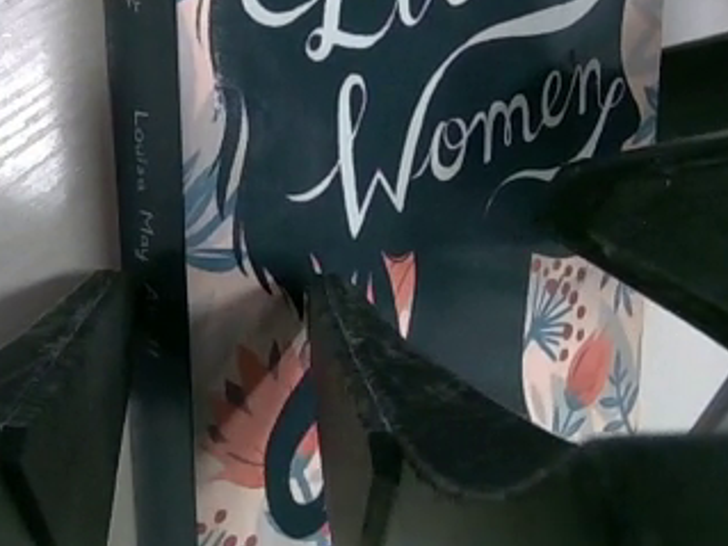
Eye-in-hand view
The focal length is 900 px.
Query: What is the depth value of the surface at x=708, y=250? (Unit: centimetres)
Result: Roughly 14.6cm from the viewpoint.
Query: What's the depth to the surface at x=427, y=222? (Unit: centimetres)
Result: It's 16.8cm away.
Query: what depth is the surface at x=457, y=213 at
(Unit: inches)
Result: Its depth is about 6.8in.
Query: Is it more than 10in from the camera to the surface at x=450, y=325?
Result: No
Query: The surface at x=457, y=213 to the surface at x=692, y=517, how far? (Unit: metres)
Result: About 0.140m apart.
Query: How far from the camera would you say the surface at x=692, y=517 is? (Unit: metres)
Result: 0.035m.
